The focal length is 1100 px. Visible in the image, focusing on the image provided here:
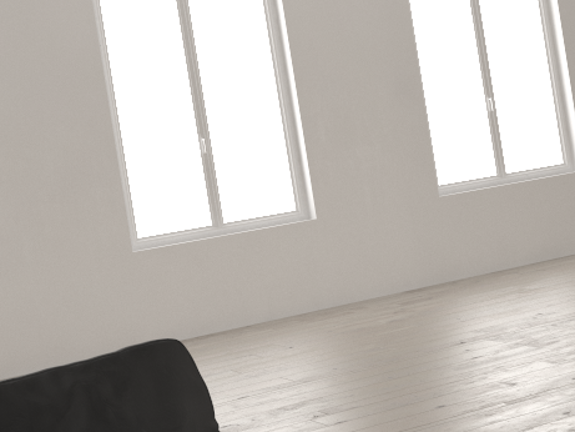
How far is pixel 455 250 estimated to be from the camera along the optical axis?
1079 centimetres

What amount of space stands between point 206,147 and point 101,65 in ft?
3.92

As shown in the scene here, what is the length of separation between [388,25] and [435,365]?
4715mm

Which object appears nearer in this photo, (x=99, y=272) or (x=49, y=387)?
(x=49, y=387)

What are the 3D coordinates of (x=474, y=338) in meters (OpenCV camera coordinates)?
(1.24, 0.81, 7.38)

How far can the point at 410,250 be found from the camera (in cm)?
1057

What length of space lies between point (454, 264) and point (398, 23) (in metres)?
2.39

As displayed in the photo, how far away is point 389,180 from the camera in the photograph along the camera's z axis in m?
10.5

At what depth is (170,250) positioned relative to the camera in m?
9.54

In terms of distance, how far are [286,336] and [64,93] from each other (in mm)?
2753

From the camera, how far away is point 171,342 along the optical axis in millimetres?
2458

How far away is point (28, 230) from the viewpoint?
903 cm

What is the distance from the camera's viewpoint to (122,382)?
2333mm

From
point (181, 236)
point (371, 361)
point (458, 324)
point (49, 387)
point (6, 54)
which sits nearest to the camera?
point (49, 387)

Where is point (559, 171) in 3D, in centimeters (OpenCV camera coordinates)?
(282, -46, 1153)

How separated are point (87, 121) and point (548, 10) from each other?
5141 mm

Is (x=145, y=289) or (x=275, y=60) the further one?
(x=275, y=60)

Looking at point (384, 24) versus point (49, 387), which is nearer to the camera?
point (49, 387)

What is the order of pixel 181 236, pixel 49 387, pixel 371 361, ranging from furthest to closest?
1. pixel 181 236
2. pixel 371 361
3. pixel 49 387

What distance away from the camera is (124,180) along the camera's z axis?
952 centimetres

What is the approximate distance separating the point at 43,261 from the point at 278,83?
9.04ft

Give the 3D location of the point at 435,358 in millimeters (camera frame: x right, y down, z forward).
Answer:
(918, 884, 6887)

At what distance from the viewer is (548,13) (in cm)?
1155
